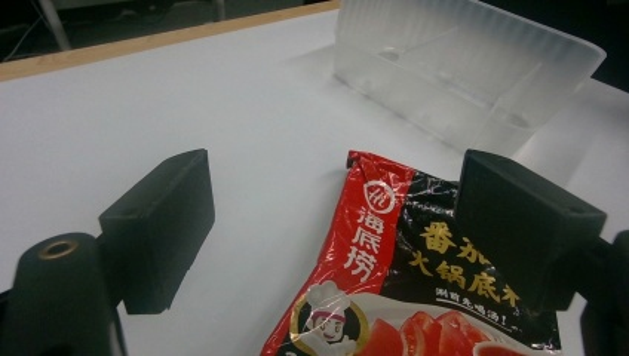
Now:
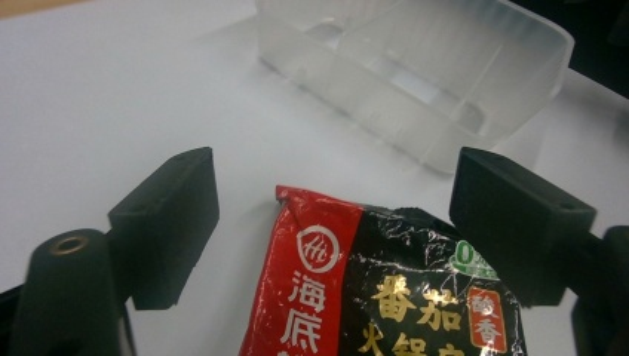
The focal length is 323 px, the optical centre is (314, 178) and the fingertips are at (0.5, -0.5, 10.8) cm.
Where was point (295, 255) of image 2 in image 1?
[362, 196]
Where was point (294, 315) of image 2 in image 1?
[361, 230]
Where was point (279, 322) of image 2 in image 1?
[350, 231]
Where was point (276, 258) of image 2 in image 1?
[349, 195]
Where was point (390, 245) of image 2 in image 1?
[435, 199]
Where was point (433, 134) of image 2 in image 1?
[476, 127]
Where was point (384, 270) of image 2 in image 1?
[431, 217]
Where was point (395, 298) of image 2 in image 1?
[439, 238]
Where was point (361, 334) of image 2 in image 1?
[410, 254]
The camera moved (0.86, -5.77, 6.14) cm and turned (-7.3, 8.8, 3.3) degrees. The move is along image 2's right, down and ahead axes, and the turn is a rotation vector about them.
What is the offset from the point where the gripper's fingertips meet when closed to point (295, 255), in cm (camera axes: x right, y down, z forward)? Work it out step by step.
Same point in image 1: (362, 196)
Lens distortion: small
With the camera's turn undone = (362, 196) rotated by (7.3, -8.8, -3.3) degrees = (312, 153)
Disparity in y = 153 - 255 = -102 px
Pixels from centre = 153 - 178 = -25 px
Depth = (focal length * move down - pixels from centre * move ahead) / disparity = (323 * (-5.77) - (-25) * 6.14) / (-102) = (-1863.71 - (-153.5)) / (-102) = -1710.21 / (-102) = 16.8 cm
Right of the camera = (x - centre x) * depth / focal length = (295 - 314) * 16.8 / 323 = -1.0 cm
Down from the camera = (y - centre y) * depth / focal length = (255 - 178) * 16.8 / 323 = 4.0 cm
Offset = (right, down, depth) - fingertips = (-1.0, 4.0, 16.8) - (0.5, -0.5, 10.8) = (-1.5, 4.5, 6.0) cm
Is that point where the fingertips would close? no
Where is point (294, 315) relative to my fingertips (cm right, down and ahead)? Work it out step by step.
Same point in image 1: (361, 230)
Lens distortion: small
With the camera's turn undone = (361, 230) rotated by (7.3, -8.8, -3.3) degrees = (312, 187)
Disparity in y = 187 - 315 = -128 px
Pixels from centre = 187 - 178 = 9 px
Depth = (focal length * move down - pixels from centre * move ahead) / disparity = (323 * (-5.77) - 9 * 6.14) / (-128) = (-1863.71 - 55.26) / (-128) = -1918.97 / (-128) = 15.0 cm
Right of the camera = (x - centre x) * depth / focal length = (294 - 314) * 15.0 / 323 = -0.9 cm
Down from the camera = (y - centre y) * depth / focal length = (315 - 178) * 15.0 / 323 = 6.4 cm
Offset = (right, down, depth) - fingertips = (-0.9, 6.4, 15.0) - (0.5, -0.5, 10.8) = (-1.4, 6.9, 4.2) cm
Is that point where the fingertips would close? no
